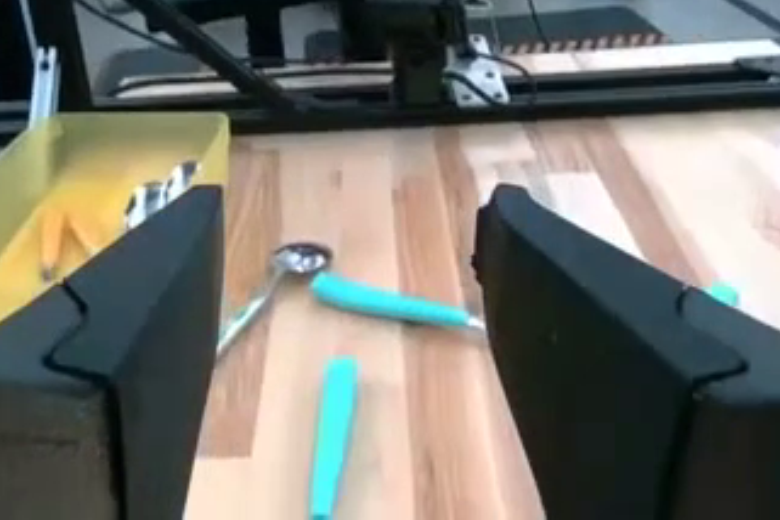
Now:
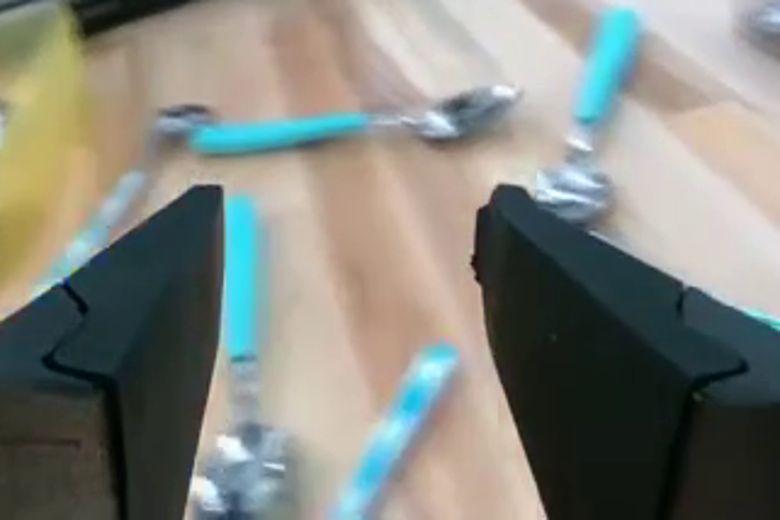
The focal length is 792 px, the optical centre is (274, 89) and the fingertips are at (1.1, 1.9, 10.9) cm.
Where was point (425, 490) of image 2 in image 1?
out of view
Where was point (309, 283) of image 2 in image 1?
[389, 459]
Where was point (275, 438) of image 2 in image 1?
out of view
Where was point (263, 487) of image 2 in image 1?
out of view
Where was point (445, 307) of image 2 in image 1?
[498, 514]
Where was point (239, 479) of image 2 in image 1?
out of view
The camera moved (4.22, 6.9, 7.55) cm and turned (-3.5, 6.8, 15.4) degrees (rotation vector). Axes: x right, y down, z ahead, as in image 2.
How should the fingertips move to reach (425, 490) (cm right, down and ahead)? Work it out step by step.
Same point in image 1: out of view, so can't triangulate
Depth by eye: about 26.0 cm
Right of the camera = (x - centre x) * depth / focal length = (425 - 274) * 26.0 / 792 = 5.0 cm
Down from the camera = (y - centre y) * depth / focal length = (490 - 89) * 26.0 / 792 = 13.2 cm
From the fingertips = (right, down, depth) - fingertips = (5.0, 13.2, 26.0) - (1.1, 1.9, 10.9) = (3.9, 11.3, 15.1) cm
Is that point where the fingertips would close? no
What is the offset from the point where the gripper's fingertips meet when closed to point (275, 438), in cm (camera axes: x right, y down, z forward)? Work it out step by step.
Same point in image 1: out of view, so can't triangulate
Depth by eye: about 28.4 cm
Right of the camera = (x - centre x) * depth / focal length = (275 - 274) * 28.4 / 792 = 0.0 cm
Down from the camera = (y - centre y) * depth / focal length = (438 - 89) * 28.4 / 792 = 12.5 cm
From the fingertips = (right, down, depth) - fingertips = (0.0, 12.5, 28.4) - (1.1, 1.9, 10.9) = (-1.1, 10.6, 17.5) cm
Is that point where the fingertips would close? no
